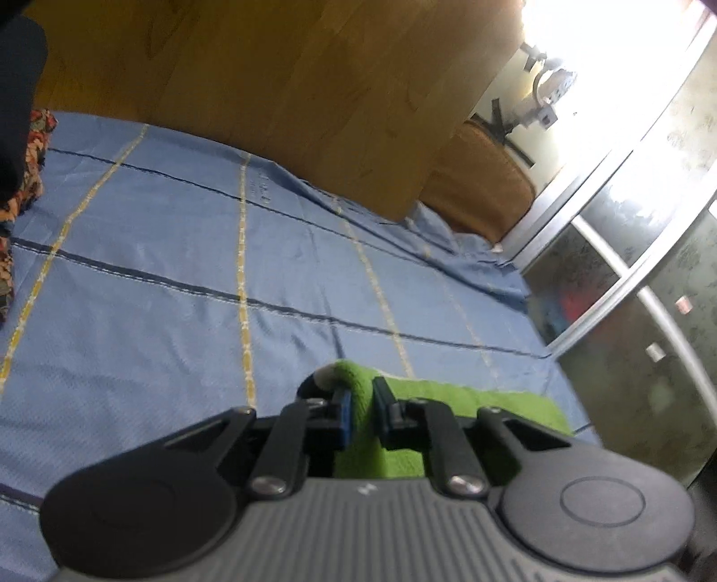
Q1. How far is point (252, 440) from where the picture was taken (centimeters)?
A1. 8.3 cm.

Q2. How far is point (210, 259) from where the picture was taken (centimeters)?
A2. 25.0 cm.

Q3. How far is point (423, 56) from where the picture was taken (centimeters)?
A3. 39.0 cm.

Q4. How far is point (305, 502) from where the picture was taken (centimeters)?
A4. 5.4 cm.

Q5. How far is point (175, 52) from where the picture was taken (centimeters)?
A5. 27.6 cm.

